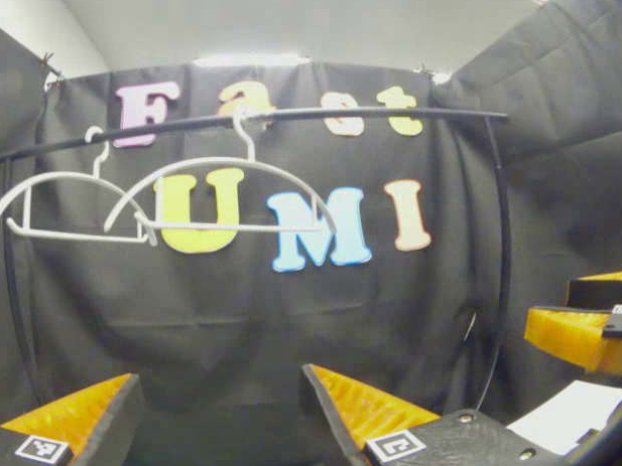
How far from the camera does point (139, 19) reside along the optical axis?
183.0 centimetres

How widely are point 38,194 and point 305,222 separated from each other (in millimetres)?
1028

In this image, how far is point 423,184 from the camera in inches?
47.13

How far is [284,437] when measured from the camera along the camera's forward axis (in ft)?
3.090

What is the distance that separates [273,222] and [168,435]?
966mm

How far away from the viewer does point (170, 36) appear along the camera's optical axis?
6.961 feet

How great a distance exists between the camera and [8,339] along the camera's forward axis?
2.102 feet

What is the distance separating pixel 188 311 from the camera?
3.133ft

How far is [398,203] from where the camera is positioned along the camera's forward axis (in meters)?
1.162

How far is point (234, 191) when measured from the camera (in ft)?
3.542

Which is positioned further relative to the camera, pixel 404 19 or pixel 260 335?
pixel 404 19

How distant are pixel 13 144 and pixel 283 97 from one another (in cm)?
112.7

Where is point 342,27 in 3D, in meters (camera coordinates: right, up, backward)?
(0.396, 1.833, -2.118)

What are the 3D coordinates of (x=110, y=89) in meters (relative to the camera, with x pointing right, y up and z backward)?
(-0.849, 0.743, -1.092)

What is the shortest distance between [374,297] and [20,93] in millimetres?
1678

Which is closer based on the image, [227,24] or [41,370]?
[41,370]

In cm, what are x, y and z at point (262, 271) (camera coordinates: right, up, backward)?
(-15.3, -14.1, -102.9)

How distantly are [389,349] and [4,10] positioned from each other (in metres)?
2.669

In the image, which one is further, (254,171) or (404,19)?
(404,19)

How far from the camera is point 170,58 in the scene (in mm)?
2439

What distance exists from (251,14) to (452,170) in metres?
2.071
